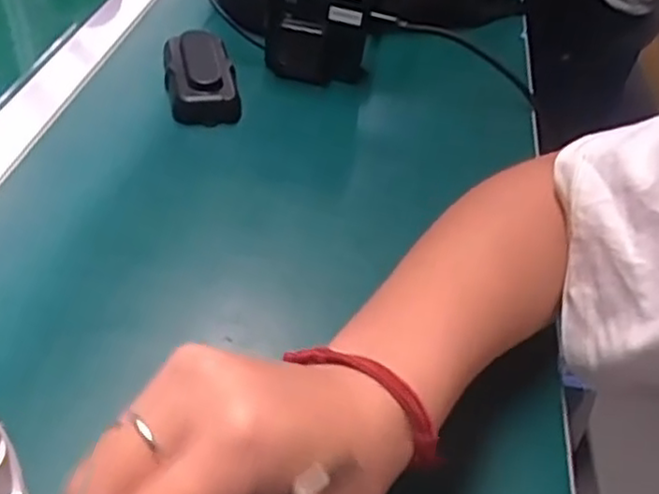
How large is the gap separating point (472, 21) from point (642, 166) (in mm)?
436

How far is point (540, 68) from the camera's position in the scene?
133.0 centimetres

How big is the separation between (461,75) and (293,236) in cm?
20.6

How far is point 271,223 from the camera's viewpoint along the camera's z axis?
1.434 ft

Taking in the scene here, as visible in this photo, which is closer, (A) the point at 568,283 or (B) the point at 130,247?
(A) the point at 568,283

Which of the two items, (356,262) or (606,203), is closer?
(606,203)

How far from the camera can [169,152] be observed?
46.7 centimetres

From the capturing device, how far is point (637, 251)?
11.37 inches

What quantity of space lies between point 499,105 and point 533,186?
0.22 m

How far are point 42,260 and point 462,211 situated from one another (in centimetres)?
23.0

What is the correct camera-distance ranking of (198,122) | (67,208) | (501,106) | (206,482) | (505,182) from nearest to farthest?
(206,482)
(505,182)
(67,208)
(198,122)
(501,106)

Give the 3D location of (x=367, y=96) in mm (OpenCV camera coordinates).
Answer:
(29, -119, 547)

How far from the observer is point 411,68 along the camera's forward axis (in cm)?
53.9

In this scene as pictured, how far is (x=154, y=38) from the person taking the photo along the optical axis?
61.9cm

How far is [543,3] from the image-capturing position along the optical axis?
3.786 ft

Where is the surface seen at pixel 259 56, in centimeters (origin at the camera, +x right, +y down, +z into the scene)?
(-5.8, -15.7, 56.2)

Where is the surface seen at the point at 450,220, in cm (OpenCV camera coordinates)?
(6.0, -1.3, 34.8)

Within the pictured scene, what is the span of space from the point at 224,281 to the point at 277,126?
154mm

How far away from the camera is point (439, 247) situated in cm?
32.9

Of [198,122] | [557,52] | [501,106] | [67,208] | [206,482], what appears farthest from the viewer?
[557,52]

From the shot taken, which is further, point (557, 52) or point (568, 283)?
point (557, 52)

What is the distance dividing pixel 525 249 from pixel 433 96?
25.0 cm

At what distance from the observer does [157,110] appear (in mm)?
510
